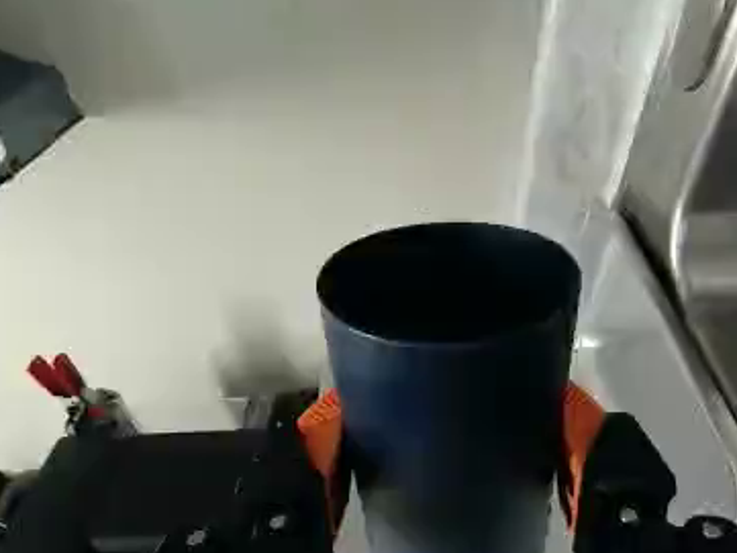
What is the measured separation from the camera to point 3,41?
1.590 feet

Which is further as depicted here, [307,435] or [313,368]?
[313,368]

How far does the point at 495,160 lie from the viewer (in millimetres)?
514

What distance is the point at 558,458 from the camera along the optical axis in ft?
0.438

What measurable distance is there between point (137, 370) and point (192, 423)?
0.139 meters

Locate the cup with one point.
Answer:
[450,484]

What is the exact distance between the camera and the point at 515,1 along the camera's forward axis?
1.379 ft

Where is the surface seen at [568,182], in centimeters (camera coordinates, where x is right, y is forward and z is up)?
(20.8, 48.9, 9.9)

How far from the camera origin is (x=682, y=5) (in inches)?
13.28

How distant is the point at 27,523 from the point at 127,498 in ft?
0.303

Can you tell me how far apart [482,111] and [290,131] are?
192 mm

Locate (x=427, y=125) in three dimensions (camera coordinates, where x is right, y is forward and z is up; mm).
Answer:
(61, 498, 151)

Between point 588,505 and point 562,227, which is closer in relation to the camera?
point 588,505

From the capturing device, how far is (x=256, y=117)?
50.8 centimetres

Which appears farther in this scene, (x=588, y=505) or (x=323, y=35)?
(x=323, y=35)

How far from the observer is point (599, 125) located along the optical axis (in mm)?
448

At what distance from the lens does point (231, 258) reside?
2.046 ft

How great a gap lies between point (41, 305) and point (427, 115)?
55.1 centimetres
